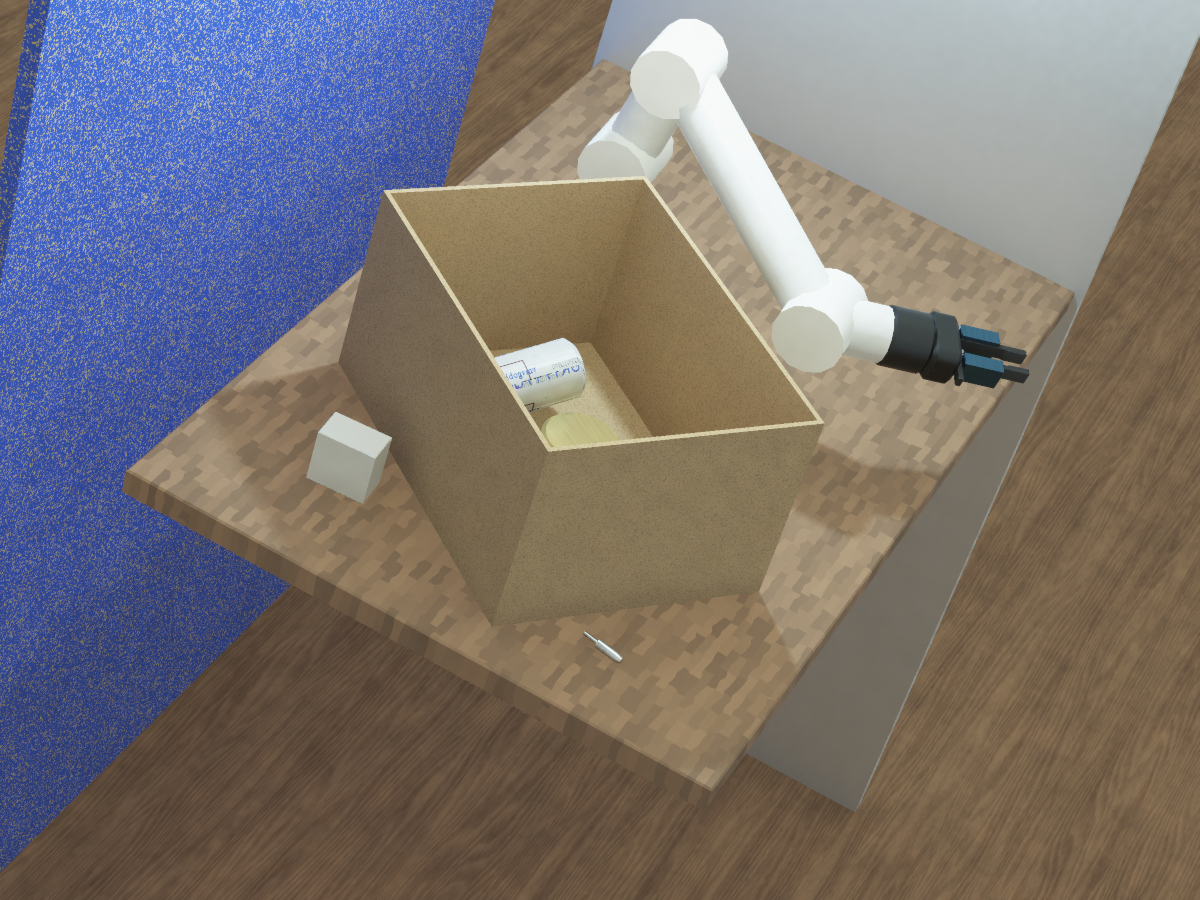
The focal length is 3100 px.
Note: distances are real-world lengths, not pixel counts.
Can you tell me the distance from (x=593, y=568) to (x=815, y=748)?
129.9 centimetres

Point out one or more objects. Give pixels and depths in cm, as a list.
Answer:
- block (348, 457): 301.7 cm

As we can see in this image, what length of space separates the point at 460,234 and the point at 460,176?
2024 millimetres

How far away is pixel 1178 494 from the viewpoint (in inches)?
196.44

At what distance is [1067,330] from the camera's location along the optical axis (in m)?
3.710

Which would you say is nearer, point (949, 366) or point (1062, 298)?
point (949, 366)

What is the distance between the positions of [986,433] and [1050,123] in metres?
0.433

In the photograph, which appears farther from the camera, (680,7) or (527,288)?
(680,7)

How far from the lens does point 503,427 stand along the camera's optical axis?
289.3cm

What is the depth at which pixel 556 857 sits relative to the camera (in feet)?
13.129

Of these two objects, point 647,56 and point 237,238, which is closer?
point 647,56

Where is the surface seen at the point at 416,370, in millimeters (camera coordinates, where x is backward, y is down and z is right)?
(-3045, -78, -180)

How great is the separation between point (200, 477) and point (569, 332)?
495 mm

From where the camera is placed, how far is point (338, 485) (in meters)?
3.040

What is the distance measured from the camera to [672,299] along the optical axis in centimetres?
318.3

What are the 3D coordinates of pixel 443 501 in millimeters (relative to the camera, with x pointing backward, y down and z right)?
(-3019, 50, -152)

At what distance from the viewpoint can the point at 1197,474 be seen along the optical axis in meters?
5.047

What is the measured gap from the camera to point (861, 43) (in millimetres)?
3647
